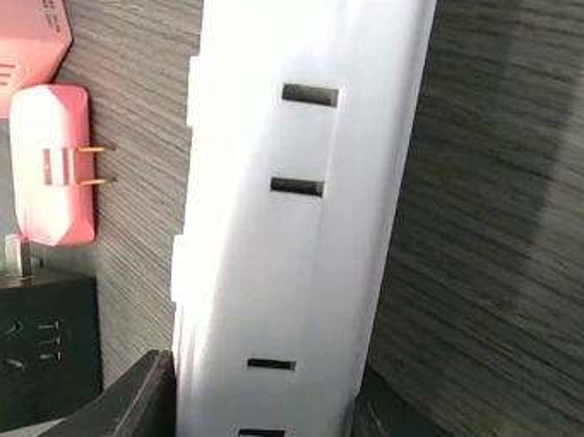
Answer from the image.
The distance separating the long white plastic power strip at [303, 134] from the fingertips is 6.7 cm.
